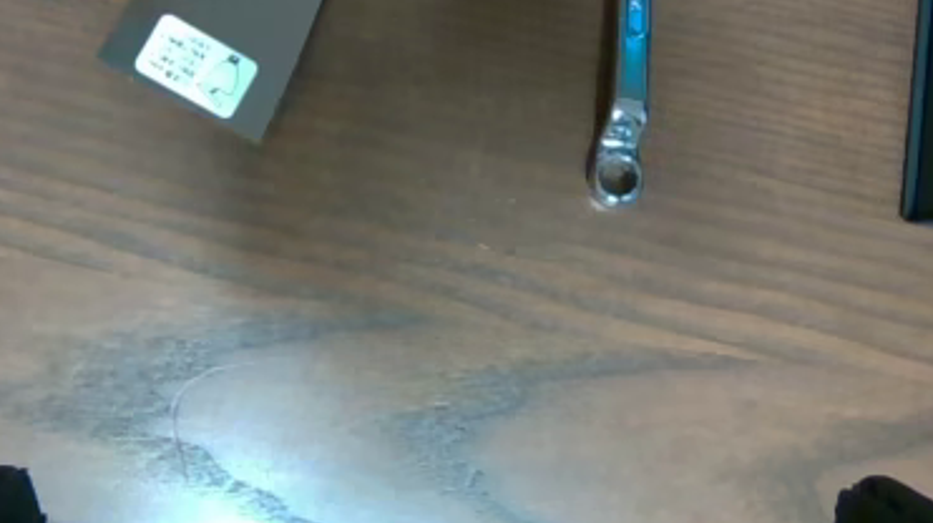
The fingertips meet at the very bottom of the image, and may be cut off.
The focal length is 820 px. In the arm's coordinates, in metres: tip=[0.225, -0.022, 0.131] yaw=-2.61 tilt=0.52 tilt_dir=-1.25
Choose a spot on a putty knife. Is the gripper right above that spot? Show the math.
Putty knife: at (215, 28)
Where the gripper would land: (378, 373)
Gap right in the image ≈ -0.047 m
Gap up in the image ≈ 0.096 m
Image right, in the arm's axes = (cos(yaw), sin(yaw)) = (cos(-2.61), sin(-2.61)) = (-0.862, -0.507)
Image up, in the arm's axes = (-sin(yaw), cos(yaw)) = (0.507, -0.862)
Move = gap right × image right + gap up × image up = -0.047 × (-0.862, -0.507) + 0.096 × (0.507, -0.862) = (0.089, -0.059) m
Target = tip + move = (0.225, -0.022) + (0.089, -0.059) = (0.314, -0.081) m
Distance to move = √(0.089² + (-0.059)²) = 0.107 m
Lined up (within 0.02 m)? 0.107 ≥ 0.02, so no
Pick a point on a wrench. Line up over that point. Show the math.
Wrench: at (617, 177)
Where the gripper would land: (378, 373)
Gap right in the image ≈ 0.070 m
Gap up in the image ≈ 0.058 m
Image right, in the arm's axes = (cos(yaw), sin(yaw)) = (cos(-2.61), sin(-2.61)) = (-0.862, -0.507)
Image up, in the arm's axes = (-sin(yaw), cos(yaw)) = (0.507, -0.862)
Move = gap right × image right + gap up × image up = 0.070 × (-0.862, -0.507) + 0.058 × (0.507, -0.862) = (-0.031, -0.085) m
Target = tip + move = (0.225, -0.022) + (-0.031, -0.085) = (0.194, -0.107) m
Distance to move = √((-0.031)² + (-0.085)²) = 0.090 m
Already lined up (within 0.02 m)? 0.090 ≥ 0.02, so no
